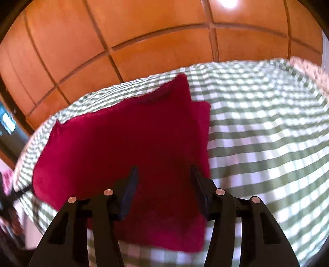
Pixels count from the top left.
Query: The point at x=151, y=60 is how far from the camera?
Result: 41.1cm.
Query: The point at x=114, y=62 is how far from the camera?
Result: 40.9cm.
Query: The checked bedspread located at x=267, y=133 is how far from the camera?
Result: 16.0cm.
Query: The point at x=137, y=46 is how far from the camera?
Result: 36.2cm.
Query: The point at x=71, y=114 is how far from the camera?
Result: 42.3cm.
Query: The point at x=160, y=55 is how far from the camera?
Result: 39.4cm.
